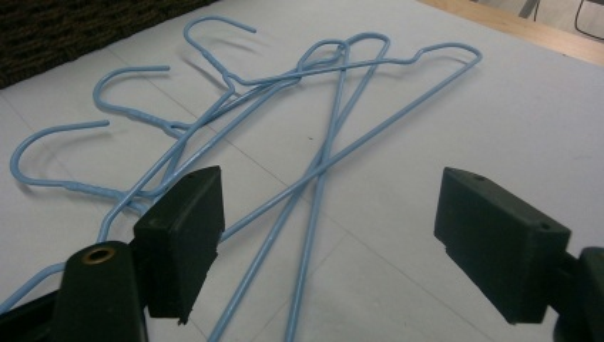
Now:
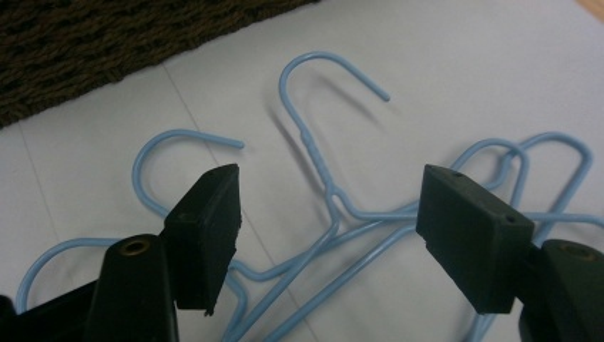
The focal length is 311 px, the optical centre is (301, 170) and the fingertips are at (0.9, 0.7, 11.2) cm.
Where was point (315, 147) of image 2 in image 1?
[212, 57]
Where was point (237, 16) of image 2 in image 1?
[154, 12]
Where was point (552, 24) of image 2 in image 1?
out of view
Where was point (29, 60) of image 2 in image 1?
[10, 36]
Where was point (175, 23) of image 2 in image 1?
[111, 15]
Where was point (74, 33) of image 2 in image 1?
[42, 18]
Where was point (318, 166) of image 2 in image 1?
[216, 65]
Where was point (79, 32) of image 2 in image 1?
[45, 17]
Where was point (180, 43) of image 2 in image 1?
[116, 30]
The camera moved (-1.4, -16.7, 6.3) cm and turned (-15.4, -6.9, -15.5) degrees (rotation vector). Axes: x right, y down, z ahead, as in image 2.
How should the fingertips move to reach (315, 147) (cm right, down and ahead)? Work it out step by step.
Same point in image 1: (212, 57)
Lens distortion: small
Corrected for the turn = (212, 57) rotated by (15.4, 6.9, 15.5) degrees = (290, -64)
Shift in y = -64 - 147 = -211 px
Pixels from centre = -64 - 170 = -234 px
Depth = (focal length × move down - pixels from centre × move ahead) / shift = (311 × (-16.7) - (-234) × 6.3) / (-211) = (-5193.7 - (-1474.2)) / (-211) = -3719.5 / (-211) = 17.6 cm
Right of the camera = (x - centre x) × depth / focal length = (315 - 301) × 17.6 / 311 = 0.8 cm
Down from the camera = (y - centre y) × depth / focal length = (147 - 170) × 17.6 / 311 = -1.3 cm
From the fingertips = (right, down, depth) - fingertips = (0.8, -1.3, 17.6) - (0.9, 0.7, 11.2) = (-0.1, -2.0, 6.4) cm
Is that point where the fingertips would close? no
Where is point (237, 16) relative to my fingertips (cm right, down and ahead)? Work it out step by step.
Same point in image 1: (154, 12)
Lens distortion: small
Corrected for the turn = (154, 12) rotated by (15.4, 6.9, 15.5) degrees = (238, -139)
Shift in y = -139 - 16 = -155 px
Pixels from centre = -139 - 170 = -309 px
Depth = (focal length × move down - pixels from centre × move ahead) / shift = (311 × (-16.7) - (-309) × 6.3) / (-155) = (-5193.7 - (-1946.7)) / (-155) = -3247 / (-155) = 20.9 cm
Right of the camera = (x - centre x) × depth / focal length = (237 - 301) × 20.9 / 311 = -4.3 cm
Down from the camera = (y - centre y) × depth / focal length = (16 - 170) × 20.9 / 311 = -10.3 cm
From the fingertips = (right, down, depth) - fingertips = (-4.3, -10.3, 20.9) - (0.9, 0.7, 11.2) = (-5.2, -11.0, 9.7) cm
Is that point where the fingertips would close? no
